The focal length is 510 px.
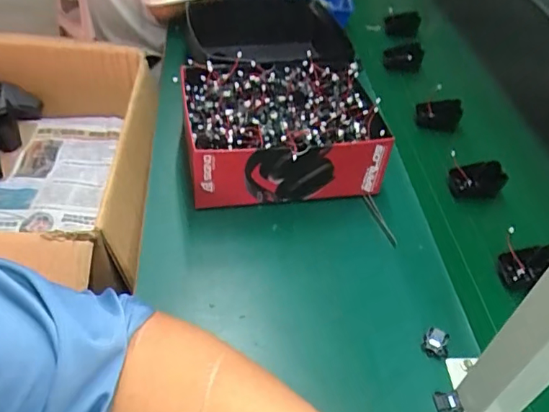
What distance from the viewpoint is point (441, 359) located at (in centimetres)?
49.9

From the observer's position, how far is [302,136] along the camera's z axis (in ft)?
1.88

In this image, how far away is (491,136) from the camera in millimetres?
697

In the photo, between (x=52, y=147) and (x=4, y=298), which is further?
(x=52, y=147)

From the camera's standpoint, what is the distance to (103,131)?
0.77m

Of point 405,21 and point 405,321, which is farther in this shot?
point 405,21

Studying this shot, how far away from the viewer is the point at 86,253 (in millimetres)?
512

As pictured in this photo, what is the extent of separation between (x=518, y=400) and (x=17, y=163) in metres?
0.68

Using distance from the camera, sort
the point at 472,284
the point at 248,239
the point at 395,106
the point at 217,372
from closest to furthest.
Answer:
the point at 217,372 → the point at 248,239 → the point at 472,284 → the point at 395,106

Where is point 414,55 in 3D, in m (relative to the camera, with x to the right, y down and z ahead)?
(0.232, -0.249, 0.843)

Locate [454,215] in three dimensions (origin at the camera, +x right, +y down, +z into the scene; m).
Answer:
(0.241, 0.012, 0.681)

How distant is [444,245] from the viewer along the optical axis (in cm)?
68.2

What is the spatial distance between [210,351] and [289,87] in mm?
418

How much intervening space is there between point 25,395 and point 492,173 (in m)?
0.58

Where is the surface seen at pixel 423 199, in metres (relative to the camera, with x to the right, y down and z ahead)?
(0.204, -0.009, 0.693)

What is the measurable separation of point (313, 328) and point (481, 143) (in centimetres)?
37.3

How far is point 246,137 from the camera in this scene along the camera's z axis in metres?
0.59

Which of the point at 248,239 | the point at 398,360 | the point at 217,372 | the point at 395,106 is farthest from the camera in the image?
the point at 395,106

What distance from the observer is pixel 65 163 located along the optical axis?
0.72 m

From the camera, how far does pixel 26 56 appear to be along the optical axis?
0.72 meters

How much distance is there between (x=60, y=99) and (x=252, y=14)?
0.35m

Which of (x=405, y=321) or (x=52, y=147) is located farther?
(x=52, y=147)

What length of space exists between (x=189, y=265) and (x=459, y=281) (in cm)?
35.3
